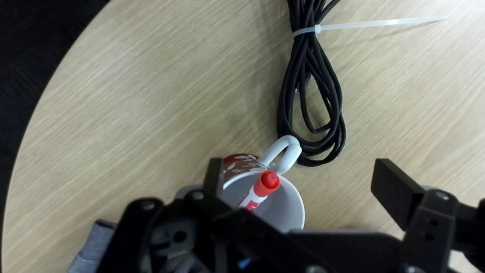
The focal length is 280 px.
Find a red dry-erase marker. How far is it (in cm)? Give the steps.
Pixel: (266, 185)
Endpoints: (251, 186), (266, 197)
Apparent size = √((266 − 251)² + (197 − 186)²) = 19 px
Real size ≈ 1.6 cm
Depth = focal length × real size / apparent size = 280 × 1.6 / 19 = 23.6 cm
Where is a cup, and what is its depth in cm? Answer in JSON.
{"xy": [280, 209], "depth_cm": 30.6}
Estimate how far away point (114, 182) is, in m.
0.32
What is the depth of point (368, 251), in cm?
8.7
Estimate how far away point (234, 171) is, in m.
0.27
